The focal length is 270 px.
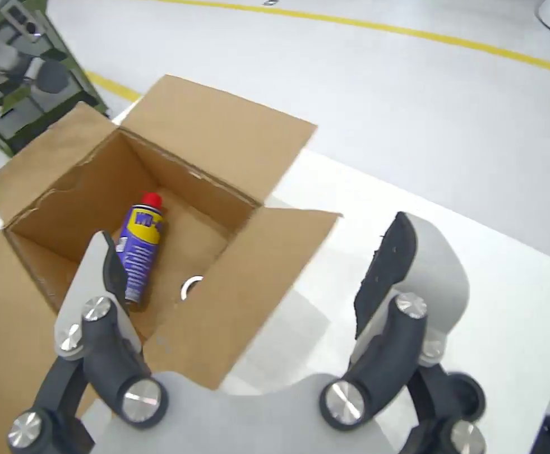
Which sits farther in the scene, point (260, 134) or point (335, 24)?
point (335, 24)

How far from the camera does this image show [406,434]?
12.38 inches

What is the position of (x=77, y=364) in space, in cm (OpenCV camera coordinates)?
(-5.8, 4.1, 7.2)

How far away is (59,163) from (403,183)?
1.280 metres

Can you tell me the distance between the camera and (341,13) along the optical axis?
2.094 meters

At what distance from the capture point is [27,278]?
291 millimetres

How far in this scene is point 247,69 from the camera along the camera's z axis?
1860 mm

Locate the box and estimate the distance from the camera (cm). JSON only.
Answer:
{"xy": [218, 134], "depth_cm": 34.9}

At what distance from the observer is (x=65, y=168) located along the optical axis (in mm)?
378

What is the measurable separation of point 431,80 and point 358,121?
1.855 ft

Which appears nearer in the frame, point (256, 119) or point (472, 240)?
point (256, 119)

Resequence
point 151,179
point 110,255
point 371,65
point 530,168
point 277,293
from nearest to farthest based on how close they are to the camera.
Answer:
1. point 110,255
2. point 277,293
3. point 151,179
4. point 530,168
5. point 371,65

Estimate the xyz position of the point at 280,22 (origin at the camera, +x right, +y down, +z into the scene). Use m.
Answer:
(0.037, -1.750, 2.156)

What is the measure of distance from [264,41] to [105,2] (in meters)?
2.962

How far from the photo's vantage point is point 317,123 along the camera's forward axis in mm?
1500

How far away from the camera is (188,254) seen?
459mm

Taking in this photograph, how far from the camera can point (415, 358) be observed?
0.071 m

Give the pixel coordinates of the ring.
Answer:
(190,285)

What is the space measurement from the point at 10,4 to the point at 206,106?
32.4cm
